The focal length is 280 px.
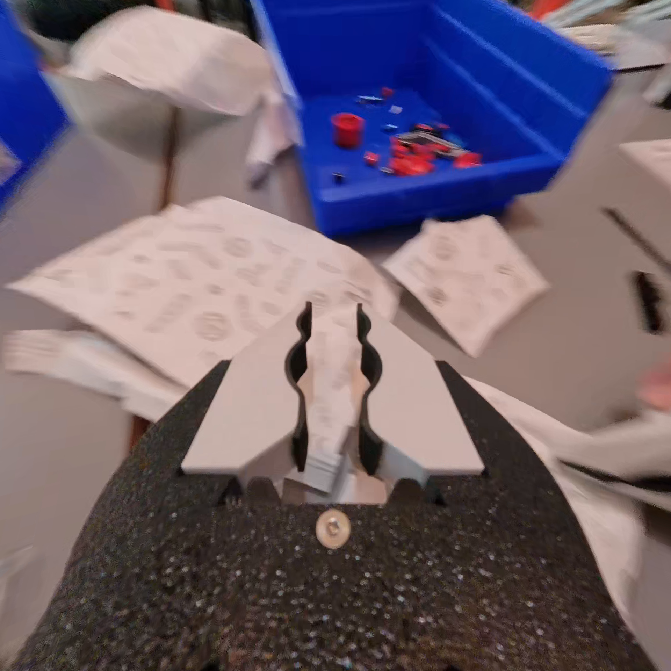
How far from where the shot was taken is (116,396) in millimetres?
185

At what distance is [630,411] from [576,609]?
19.8 centimetres

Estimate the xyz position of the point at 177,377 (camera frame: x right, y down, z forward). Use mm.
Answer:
(-87, 23, 155)

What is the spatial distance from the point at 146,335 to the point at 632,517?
10.97 inches

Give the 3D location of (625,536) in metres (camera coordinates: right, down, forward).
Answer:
(0.147, 0.102, 0.143)

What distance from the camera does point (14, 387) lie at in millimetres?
189

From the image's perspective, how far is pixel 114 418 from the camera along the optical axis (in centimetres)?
17.9

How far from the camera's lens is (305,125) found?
1.125ft

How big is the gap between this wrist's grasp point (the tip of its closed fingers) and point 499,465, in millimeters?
106

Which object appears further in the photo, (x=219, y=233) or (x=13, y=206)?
(x=13, y=206)

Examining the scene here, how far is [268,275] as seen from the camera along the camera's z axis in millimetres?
201

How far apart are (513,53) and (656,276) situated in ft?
0.73

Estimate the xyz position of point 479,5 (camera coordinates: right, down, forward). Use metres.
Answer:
(0.136, -0.313, 0.267)

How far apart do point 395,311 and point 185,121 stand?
37.0 centimetres

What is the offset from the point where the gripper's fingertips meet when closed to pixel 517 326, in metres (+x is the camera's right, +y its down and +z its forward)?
(0.134, 0.008, 0.054)

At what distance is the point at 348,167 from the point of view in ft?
0.99

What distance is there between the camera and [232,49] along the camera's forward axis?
12.81 inches

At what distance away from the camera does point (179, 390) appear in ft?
0.54

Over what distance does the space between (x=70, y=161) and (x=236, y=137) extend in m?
0.18

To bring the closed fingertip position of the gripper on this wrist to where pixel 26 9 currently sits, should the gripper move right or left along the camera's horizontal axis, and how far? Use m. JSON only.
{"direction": "left", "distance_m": 1.382}

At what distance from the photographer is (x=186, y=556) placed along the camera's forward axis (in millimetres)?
46

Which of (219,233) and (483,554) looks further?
(219,233)

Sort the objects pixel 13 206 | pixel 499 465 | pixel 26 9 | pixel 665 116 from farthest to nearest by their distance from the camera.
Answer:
1. pixel 26 9
2. pixel 665 116
3. pixel 13 206
4. pixel 499 465

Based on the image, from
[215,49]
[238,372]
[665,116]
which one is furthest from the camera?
[665,116]

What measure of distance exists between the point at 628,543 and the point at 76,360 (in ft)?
1.13

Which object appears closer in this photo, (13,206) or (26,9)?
(13,206)

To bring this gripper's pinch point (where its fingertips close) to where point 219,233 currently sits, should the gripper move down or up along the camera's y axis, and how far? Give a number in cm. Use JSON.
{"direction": "up", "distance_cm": 6.0}
